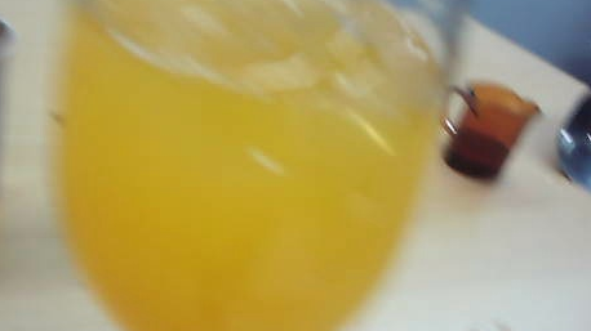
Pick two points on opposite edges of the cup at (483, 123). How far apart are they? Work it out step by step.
Real span ≈ 7.6 cm
Opposite edges: (456, 169), (505, 87)
Span in pixels = √((505 − 456)² + (169 − 87)²) = 96 px
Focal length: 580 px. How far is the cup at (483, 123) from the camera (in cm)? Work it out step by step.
Distance = focal length × real span ÷ span in pixels = 580 × 7.6 ÷ 96 = 45.9 cm
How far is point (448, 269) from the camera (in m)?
0.372
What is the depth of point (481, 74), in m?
0.709
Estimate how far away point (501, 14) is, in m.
2.498
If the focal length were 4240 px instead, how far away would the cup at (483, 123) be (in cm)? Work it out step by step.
Distance = focal length × real span ÷ span in pixels = 4240 × 7.6 ÷ 96 = 335.7 cm
